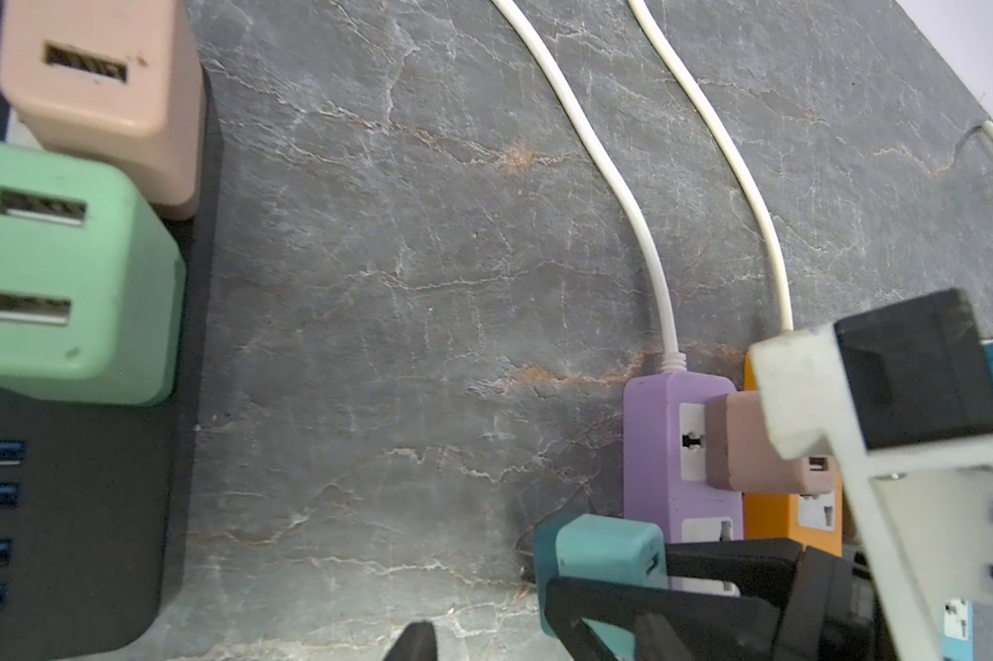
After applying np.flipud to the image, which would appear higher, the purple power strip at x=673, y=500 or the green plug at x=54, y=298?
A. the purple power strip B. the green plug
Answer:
A
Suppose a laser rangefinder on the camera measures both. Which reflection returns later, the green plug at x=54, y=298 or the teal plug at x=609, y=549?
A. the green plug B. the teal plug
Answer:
B
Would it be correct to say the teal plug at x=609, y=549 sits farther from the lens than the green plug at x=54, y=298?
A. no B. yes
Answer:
B
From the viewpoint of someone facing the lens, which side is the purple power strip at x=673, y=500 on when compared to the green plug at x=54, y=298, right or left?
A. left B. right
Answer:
A
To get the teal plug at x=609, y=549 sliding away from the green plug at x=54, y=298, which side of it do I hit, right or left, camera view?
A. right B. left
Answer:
B
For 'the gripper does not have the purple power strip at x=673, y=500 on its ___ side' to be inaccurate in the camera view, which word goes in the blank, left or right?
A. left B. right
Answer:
B
